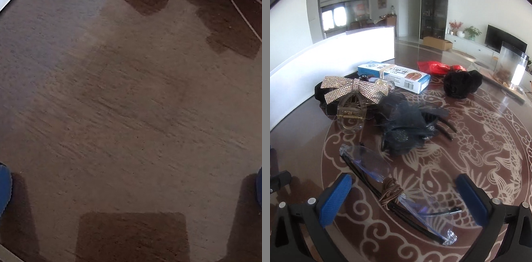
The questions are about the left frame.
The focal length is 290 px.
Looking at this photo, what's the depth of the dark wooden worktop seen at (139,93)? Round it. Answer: About 13cm.
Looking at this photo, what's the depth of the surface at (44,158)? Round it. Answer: About 12cm.
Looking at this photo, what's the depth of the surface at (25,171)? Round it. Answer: About 12cm.
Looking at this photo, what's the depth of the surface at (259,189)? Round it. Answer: About 11cm.
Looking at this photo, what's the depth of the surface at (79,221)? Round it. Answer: About 11cm.
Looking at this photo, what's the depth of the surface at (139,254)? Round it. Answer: About 11cm.
